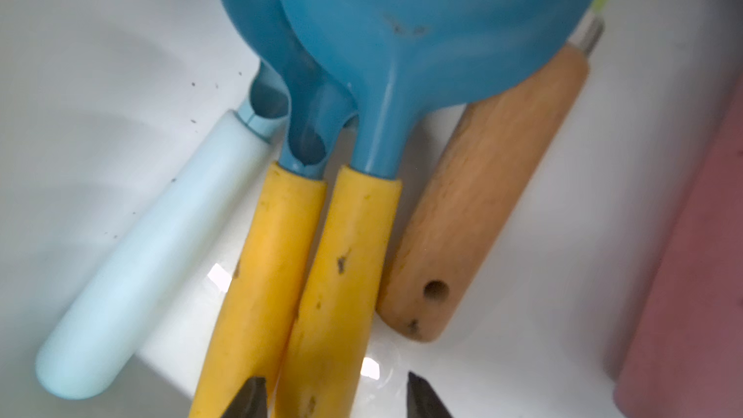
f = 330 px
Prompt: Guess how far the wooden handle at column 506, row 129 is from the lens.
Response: about 8.4 cm

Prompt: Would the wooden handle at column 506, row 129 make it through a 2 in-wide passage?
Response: yes

